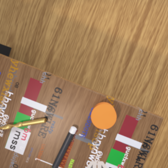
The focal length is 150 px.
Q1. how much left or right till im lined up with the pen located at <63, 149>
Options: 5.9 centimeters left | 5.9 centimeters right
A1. 5.9 centimeters left

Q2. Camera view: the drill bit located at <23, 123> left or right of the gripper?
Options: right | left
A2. left

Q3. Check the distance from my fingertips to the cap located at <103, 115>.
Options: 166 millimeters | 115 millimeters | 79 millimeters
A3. 115 millimeters

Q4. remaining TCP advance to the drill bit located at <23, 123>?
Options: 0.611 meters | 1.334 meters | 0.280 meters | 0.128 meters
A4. 0.128 meters

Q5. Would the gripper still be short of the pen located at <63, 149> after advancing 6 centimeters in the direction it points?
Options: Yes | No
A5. Yes

